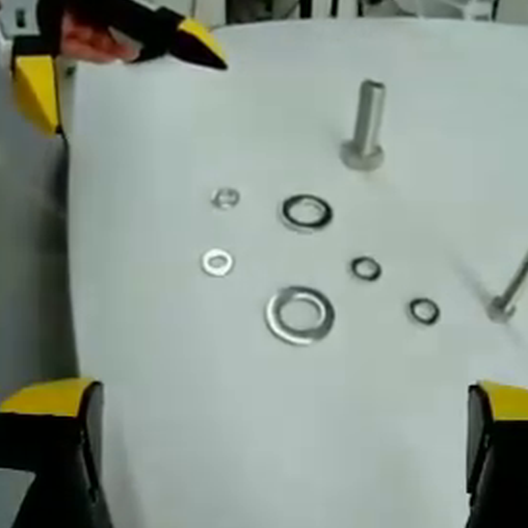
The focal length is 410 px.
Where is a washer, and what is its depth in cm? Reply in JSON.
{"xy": [293, 295], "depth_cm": 21.9}
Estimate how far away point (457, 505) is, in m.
0.128
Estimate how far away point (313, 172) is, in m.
0.307
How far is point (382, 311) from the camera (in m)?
0.211
